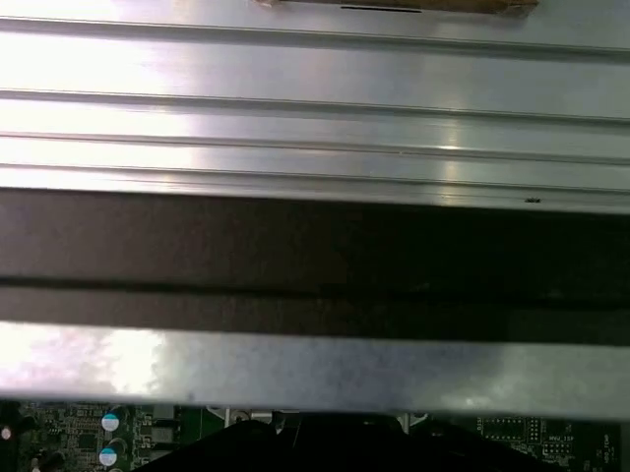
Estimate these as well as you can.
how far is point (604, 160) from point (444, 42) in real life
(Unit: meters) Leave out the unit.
0.113
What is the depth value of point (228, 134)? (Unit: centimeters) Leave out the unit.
21.4
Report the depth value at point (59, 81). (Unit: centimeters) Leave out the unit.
21.0
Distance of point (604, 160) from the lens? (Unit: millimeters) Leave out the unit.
219
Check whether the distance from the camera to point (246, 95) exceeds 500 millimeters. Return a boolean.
false
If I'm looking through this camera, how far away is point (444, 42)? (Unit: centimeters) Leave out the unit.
21.4
